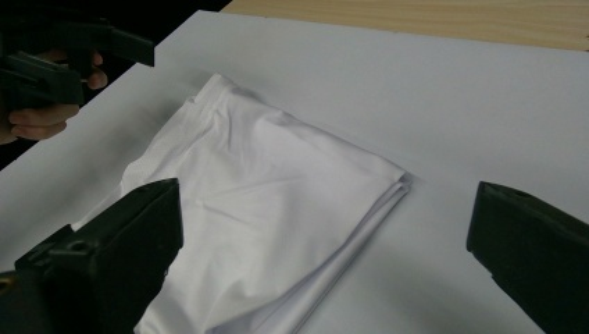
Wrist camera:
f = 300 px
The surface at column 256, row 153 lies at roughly 242 mm from the camera.
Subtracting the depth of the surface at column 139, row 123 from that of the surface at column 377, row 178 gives -182 mm.
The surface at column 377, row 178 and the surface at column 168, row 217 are 134 mm apart.
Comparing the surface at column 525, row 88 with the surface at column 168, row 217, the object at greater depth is the surface at column 525, row 88.
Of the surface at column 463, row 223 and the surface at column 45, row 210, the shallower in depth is the surface at column 463, row 223.
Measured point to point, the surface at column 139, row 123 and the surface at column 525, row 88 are 377 mm apart.
